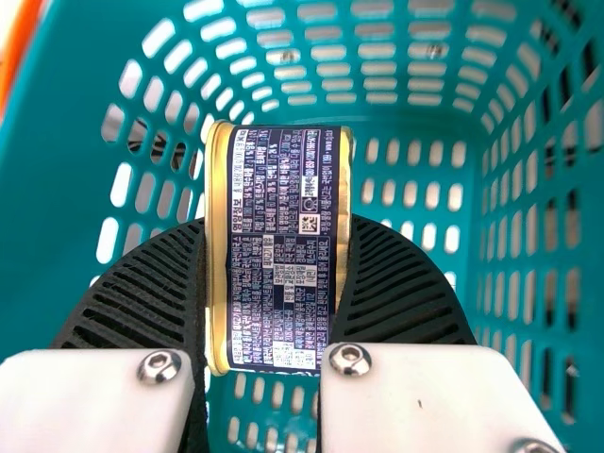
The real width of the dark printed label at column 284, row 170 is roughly 3.4 centimeters.
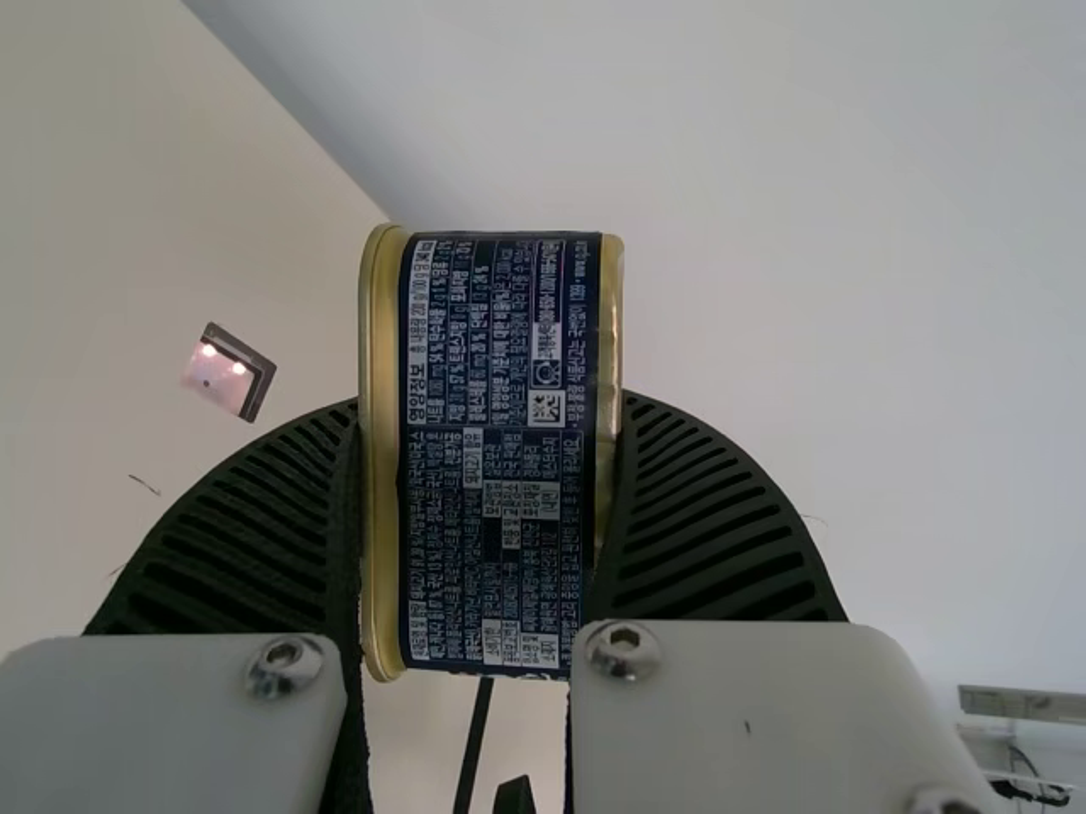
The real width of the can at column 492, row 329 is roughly 4.4 centimeters.
